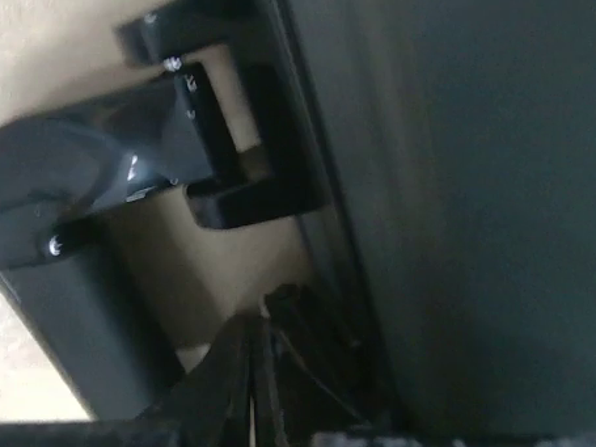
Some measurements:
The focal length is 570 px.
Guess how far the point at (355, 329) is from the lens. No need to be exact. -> About 0.12 m.
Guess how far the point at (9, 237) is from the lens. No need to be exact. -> About 0.10 m.
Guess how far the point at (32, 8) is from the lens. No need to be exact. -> About 0.11 m.
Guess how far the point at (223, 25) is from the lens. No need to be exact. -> About 0.08 m.
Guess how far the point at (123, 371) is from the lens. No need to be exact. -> About 0.12 m.
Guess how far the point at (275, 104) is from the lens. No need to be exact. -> About 0.08 m.
